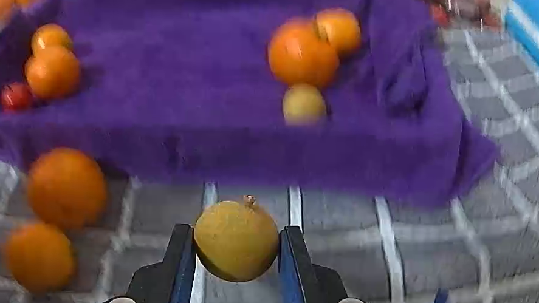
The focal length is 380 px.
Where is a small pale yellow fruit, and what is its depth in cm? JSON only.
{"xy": [234, 234], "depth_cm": 10.9}
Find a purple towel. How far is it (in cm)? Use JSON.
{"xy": [180, 97], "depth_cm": 24.3}
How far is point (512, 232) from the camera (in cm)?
14.6
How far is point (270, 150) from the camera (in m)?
0.177
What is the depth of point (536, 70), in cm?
22.5
